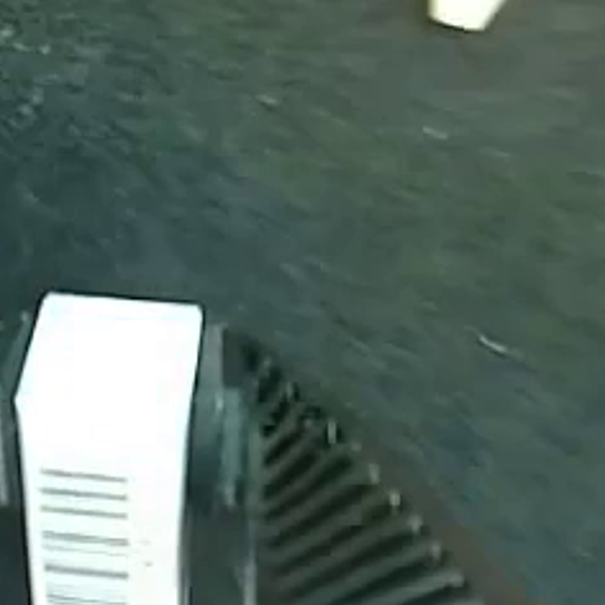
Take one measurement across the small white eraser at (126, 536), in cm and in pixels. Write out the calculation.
Real size: about 1.7 cm
Endpoints: (27, 531), (183, 539)
Size in pixels = sqrt((183 - 27)^2 + (539 - 531)^2) = 156 px
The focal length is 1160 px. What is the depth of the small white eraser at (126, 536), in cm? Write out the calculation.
Distance from the camera = focal length * real size / size in pixels = 1160 * 1.7 / 156 = 12.6 cm
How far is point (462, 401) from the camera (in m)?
0.168
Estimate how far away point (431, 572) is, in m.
0.096
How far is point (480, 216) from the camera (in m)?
0.157
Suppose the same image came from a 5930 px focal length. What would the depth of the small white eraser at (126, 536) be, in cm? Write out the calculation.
Distance from the camera = focal length * real size / size in pixels = 5930 * 1.7 / 156 = 64.6 cm
